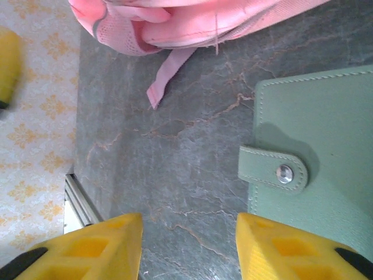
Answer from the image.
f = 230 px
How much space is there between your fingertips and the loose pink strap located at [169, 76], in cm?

16.6 cm.

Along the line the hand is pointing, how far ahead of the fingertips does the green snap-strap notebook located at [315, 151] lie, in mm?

43 mm.

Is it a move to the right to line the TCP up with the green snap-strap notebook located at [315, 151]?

Yes.

